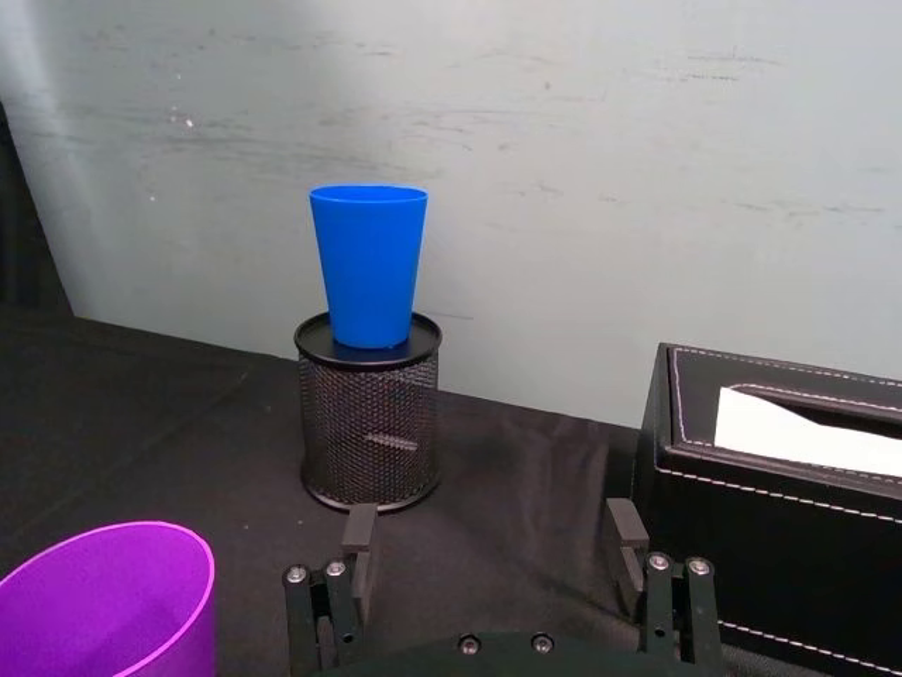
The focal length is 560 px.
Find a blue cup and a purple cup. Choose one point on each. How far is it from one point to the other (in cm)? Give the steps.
Blue cup: at (369, 265), depth ≈ 28.0 cm
Purple cup: at (106, 598), depth ≈ 18.8 cm
Offset across the image ≈ 14.8 cm
Depth offset = 28.0 - 18.8 = 9.2 cm
Straight-line distance = √(offset across the image² + depth offset²) = √(14.8² + 9.2²) = 17.4 cm
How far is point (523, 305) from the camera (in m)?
0.734
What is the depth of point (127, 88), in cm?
78.6
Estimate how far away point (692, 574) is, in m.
0.133
